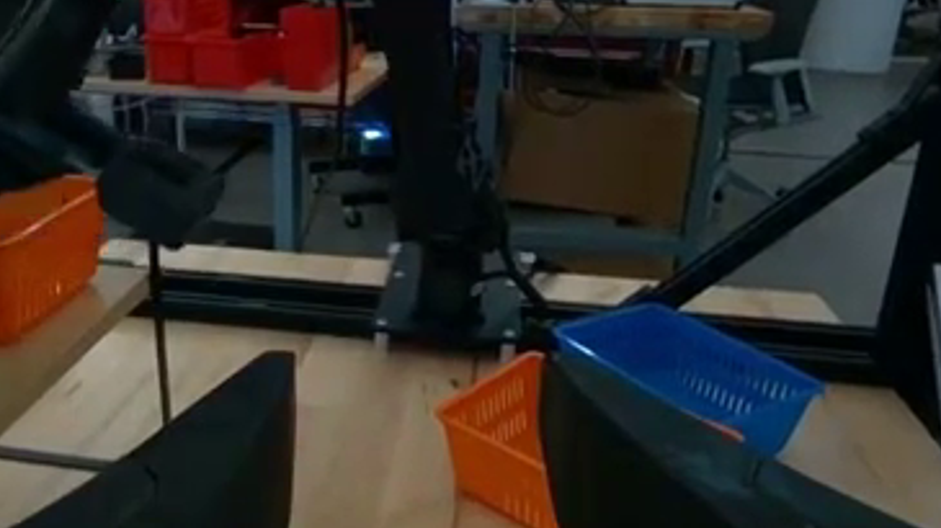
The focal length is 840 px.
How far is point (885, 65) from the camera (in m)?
4.671
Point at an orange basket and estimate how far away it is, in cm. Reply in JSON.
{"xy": [37, 230], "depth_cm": 41.4}
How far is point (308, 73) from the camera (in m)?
2.328
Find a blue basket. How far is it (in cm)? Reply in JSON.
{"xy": [697, 369], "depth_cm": 64.4}
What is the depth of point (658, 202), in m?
2.537
